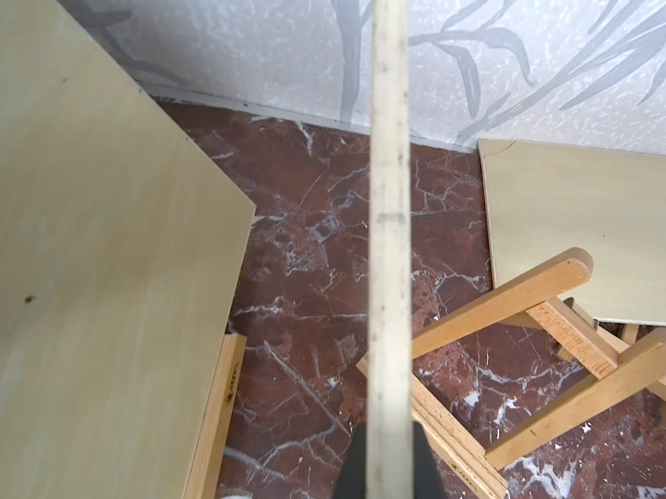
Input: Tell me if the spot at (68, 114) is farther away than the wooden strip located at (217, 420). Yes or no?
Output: No.
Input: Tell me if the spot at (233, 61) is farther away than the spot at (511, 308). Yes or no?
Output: Yes.
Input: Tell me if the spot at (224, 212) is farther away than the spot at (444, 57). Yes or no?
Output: No.
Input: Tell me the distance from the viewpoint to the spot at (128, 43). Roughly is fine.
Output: 520 millimeters.
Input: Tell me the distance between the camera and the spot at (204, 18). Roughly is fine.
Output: 468 millimeters.
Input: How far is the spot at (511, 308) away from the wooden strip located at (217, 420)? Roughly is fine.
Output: 273 millimeters.
